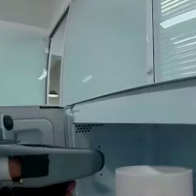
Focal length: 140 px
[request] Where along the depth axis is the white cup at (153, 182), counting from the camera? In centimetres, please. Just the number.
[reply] 8.8
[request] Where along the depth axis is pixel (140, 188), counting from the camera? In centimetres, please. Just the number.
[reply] 9.2
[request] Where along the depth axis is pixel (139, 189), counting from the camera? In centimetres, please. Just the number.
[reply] 9.2
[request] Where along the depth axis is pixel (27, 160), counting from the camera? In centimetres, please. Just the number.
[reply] 12.2
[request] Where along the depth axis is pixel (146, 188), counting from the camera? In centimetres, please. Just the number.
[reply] 8.9
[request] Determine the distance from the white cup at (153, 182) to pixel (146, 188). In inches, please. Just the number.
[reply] 0.3
